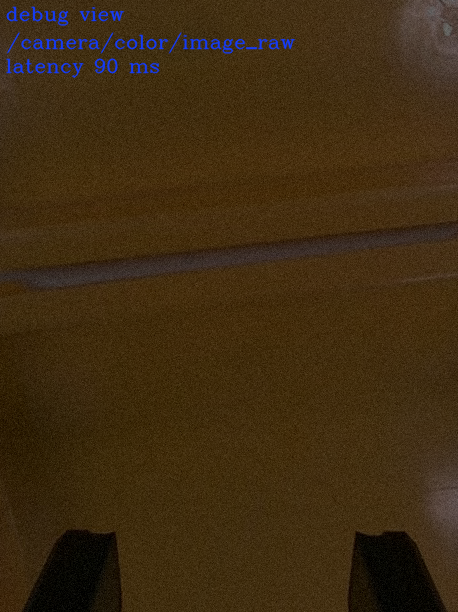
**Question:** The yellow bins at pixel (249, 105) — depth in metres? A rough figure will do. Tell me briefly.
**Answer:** It's about 0.24 m away.

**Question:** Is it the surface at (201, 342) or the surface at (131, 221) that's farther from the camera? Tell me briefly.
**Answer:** The surface at (201, 342) is the farther one.

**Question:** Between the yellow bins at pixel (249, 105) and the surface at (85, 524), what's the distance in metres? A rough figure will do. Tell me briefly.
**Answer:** Roughly 0.24 m.

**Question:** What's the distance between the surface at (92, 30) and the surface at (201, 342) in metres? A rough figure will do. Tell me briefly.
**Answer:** About 0.16 m, straight-line.

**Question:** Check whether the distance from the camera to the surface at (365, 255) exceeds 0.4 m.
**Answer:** no

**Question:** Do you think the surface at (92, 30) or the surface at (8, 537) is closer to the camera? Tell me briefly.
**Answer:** The surface at (92, 30), it seems.

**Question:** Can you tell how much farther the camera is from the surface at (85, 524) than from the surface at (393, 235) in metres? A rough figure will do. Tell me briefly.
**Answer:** Depth difference is 0.11 m.

